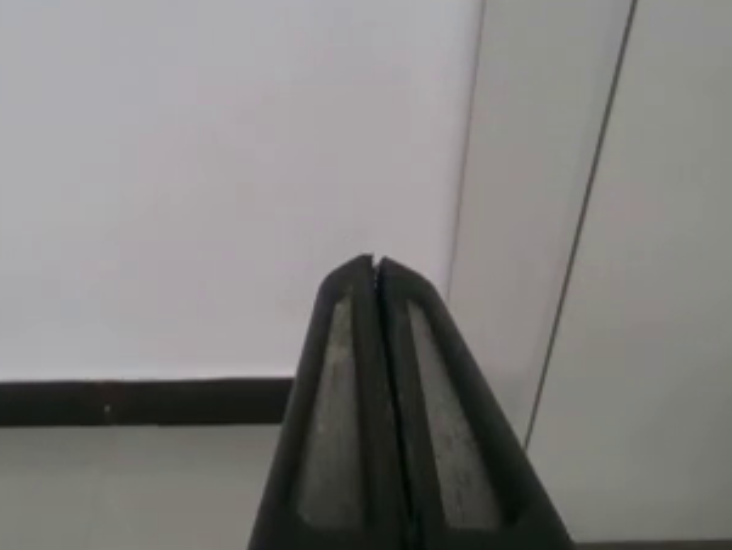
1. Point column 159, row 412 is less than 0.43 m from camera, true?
Nope.
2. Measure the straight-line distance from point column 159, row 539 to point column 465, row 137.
0.549 m.
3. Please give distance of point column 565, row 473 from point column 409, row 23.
0.423 m.
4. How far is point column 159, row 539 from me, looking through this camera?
0.853 m.
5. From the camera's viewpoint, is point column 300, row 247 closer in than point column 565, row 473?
Nope.
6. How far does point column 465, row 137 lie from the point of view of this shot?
0.796 m.
